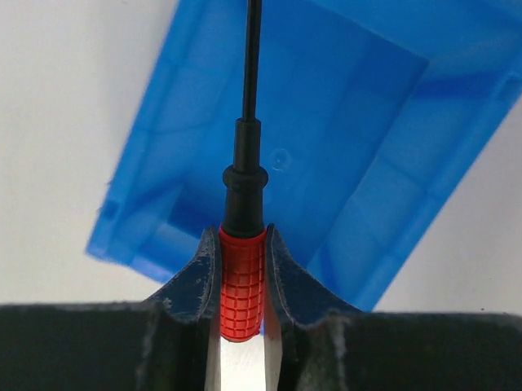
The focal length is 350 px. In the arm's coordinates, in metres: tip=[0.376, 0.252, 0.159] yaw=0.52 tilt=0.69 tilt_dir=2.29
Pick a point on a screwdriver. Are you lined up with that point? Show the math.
Screwdriver: pixel (245, 177)
Spot straight below the gripper: (246, 235)
Gap right in the picture: about 0.003 m
Gap up in the picture: about 0.028 m
Picture right, in the arm's axes = (cos(yaw), sin(yaw)) = (cos(0.52), sin(0.52)) = (0.868, 0.497)
Picture up, in the arm's axes = (-sin(yaw), cos(yaw)) = (-0.497, 0.868)
Move = gap right * picture right + gap up * picture up = 0.003 * (0.868, 0.497) + 0.028 * (-0.497, 0.868) = (-0.011, 0.026) m
Target = tip + move = (0.376, 0.252) + (-0.011, 0.026) = (0.365, 0.278) m
Distance to move = sqrt((-0.011)^2 + 0.026^2) = 0.028 m
Lined up (within 0.02 m)? 0.028 >= 0.02, so no
